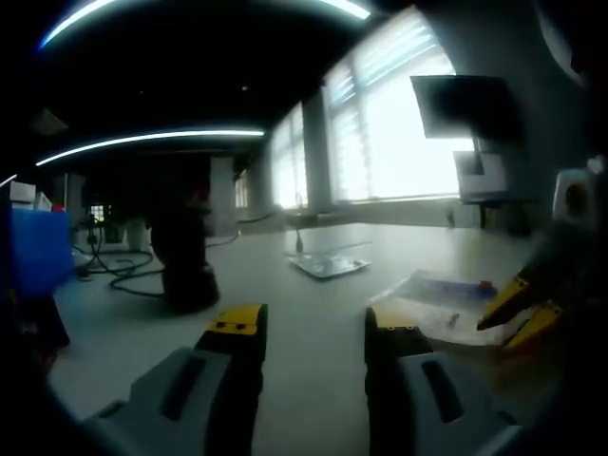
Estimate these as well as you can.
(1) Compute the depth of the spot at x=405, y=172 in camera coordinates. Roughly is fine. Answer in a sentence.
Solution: I'd estimate 1.60 m.
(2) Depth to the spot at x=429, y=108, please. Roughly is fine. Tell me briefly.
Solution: 0.76 m.
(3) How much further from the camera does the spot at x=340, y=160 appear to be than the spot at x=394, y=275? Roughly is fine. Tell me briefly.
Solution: Roughly 1.99 m farther from the camera.
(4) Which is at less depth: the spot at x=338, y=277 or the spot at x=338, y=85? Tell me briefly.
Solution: the spot at x=338, y=277
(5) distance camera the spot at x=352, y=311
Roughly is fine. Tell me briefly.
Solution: 0.26 m or so.
